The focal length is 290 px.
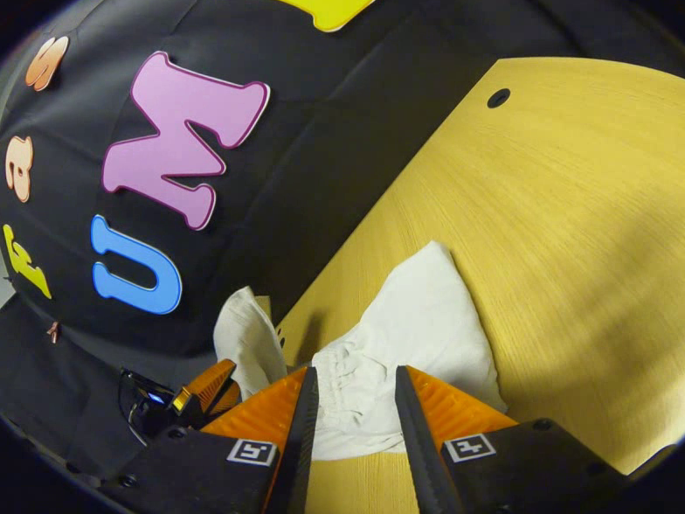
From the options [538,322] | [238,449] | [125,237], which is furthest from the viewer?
[125,237]

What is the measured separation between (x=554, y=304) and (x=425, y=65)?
524 millimetres

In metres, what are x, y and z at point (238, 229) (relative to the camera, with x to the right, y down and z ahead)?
(-0.236, -0.069, 0.598)

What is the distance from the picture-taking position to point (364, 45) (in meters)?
0.36

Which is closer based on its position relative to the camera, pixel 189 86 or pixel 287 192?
pixel 189 86

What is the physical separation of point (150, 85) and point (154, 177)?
0.746ft

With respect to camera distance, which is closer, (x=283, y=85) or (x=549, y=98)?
(x=549, y=98)

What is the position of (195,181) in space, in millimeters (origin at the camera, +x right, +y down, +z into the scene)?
(-303, -174, 499)

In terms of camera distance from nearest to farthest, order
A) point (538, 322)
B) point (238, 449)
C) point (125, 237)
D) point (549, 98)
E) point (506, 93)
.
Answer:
1. point (238, 449)
2. point (538, 322)
3. point (549, 98)
4. point (506, 93)
5. point (125, 237)

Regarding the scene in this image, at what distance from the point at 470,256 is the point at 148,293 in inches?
32.61

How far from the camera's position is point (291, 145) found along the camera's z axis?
0.49 metres

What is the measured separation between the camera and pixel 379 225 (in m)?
0.55

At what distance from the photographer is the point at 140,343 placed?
805 mm

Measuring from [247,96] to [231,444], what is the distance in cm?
53.4

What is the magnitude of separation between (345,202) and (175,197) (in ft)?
1.23

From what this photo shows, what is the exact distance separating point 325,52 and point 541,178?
416 millimetres

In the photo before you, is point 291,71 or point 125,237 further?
point 125,237

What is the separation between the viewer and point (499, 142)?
329 mm

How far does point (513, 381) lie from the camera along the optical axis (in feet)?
0.55

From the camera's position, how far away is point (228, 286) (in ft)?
2.33

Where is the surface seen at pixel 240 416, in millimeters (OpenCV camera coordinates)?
(-41, 74, 91)

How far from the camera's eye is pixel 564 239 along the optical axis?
0.613 ft

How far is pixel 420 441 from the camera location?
0.249ft
